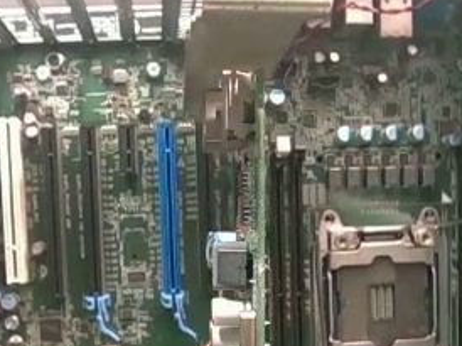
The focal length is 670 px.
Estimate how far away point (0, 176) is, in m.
0.352
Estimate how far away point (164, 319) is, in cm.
36.4
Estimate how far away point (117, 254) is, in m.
0.360
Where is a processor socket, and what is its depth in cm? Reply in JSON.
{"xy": [381, 313], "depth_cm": 36.8}
